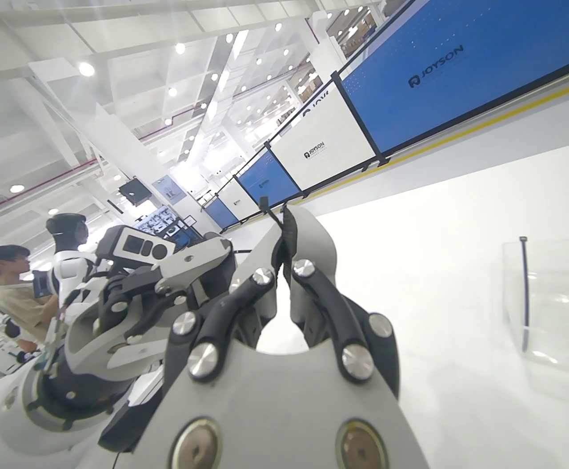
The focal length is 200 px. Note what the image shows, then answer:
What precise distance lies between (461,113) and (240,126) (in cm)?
522.5

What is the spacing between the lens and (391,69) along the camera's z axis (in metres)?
1.681

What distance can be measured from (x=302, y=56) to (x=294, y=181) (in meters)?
4.450

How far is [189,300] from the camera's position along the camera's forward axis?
6.00 inches

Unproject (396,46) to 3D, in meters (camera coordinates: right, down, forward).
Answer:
(0.774, -1.379, 1.581)

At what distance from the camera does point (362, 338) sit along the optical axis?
0.060m

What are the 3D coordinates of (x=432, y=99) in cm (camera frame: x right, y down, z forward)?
(112.3, -101.5, 167.7)

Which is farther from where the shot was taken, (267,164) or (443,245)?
(267,164)

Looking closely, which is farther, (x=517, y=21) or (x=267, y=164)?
(x=267, y=164)

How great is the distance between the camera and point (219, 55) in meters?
4.073

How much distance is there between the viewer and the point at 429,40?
1.465 m

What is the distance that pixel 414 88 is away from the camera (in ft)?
5.540

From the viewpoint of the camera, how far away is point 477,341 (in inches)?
7.46

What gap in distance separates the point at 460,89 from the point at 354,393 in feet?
7.295

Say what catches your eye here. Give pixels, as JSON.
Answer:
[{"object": "clear holder", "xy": [511, 266]}]

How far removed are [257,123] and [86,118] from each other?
146.69 inches

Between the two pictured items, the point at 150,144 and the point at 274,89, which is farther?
the point at 274,89

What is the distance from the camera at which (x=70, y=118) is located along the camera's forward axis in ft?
8.376
